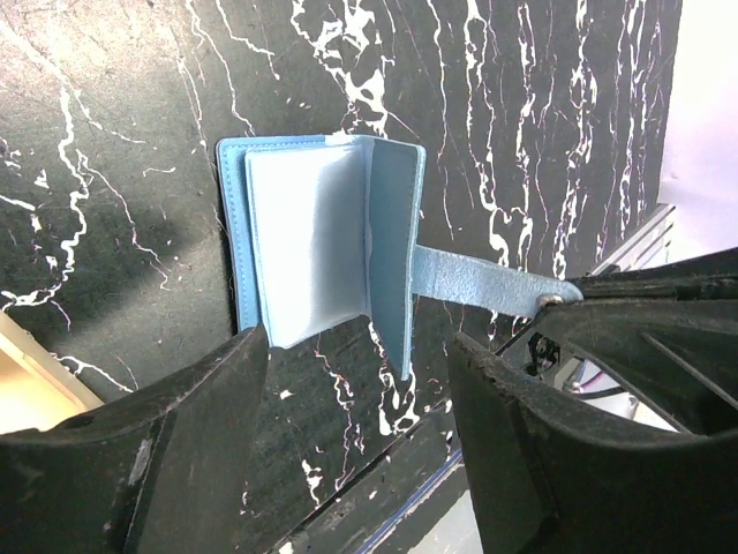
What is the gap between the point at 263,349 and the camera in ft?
0.469

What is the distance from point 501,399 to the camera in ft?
0.291

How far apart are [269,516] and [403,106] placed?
0.256 meters

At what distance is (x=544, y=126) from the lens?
0.372 meters

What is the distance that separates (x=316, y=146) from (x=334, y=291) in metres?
0.076

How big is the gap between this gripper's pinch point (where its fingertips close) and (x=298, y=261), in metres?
0.085

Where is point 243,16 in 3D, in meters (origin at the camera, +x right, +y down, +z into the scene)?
(-0.050, -0.112, 0.190)

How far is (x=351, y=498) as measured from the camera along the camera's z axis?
1.055ft

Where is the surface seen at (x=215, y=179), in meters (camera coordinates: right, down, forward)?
(-0.064, -0.044, 0.199)

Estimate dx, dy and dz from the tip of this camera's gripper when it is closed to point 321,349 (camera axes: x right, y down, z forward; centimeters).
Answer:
(-2.1, 2.1, 11.6)

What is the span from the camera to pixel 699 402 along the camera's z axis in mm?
166

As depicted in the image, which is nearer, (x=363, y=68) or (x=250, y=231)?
(x=250, y=231)

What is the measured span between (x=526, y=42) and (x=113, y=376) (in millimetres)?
341

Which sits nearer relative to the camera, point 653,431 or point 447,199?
point 653,431

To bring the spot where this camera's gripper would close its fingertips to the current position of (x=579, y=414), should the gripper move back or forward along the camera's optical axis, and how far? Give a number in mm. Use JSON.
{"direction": "back", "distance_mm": 71}

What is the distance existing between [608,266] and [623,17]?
0.875 feet

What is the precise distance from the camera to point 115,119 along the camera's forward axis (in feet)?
0.551

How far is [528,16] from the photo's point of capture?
32.2 centimetres

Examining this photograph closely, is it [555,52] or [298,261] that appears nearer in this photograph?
[298,261]

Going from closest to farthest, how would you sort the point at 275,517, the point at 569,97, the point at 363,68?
1. the point at 363,68
2. the point at 275,517
3. the point at 569,97

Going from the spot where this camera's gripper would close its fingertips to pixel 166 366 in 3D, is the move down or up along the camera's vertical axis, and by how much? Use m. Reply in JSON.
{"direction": "down", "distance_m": 0.020}

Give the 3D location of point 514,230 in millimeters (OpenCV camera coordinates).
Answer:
(130, -42, 380)

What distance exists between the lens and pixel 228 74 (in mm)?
192

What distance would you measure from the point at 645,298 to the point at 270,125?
0.172m

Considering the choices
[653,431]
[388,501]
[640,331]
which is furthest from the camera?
[388,501]

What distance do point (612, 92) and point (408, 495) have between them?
1.394 ft

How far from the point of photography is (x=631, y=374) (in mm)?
172
